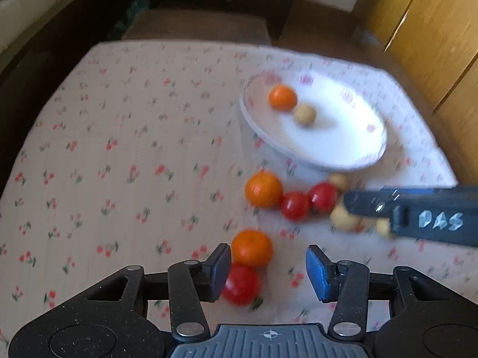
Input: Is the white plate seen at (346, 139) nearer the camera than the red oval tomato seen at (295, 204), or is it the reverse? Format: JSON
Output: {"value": "red oval tomato"}
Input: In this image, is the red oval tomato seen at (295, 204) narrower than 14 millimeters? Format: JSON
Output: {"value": false}
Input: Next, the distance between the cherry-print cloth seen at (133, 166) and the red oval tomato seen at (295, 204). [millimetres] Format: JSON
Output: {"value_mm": 161}
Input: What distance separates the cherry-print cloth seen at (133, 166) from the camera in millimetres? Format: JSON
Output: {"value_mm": 236}
